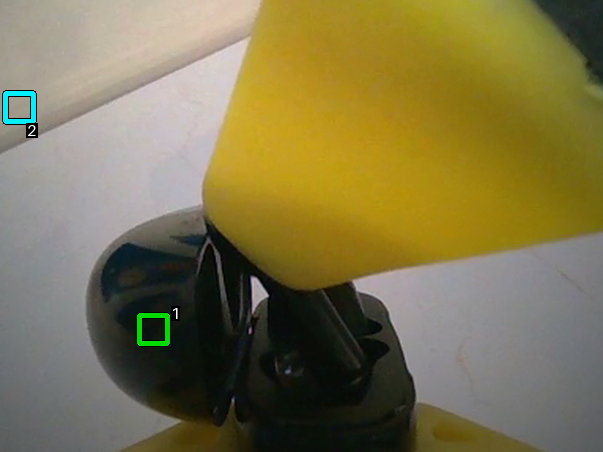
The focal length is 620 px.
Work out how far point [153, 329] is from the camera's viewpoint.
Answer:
Approximately 62 mm
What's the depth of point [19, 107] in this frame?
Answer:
Approximately 593 mm
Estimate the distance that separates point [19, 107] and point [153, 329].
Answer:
Approximately 601 mm
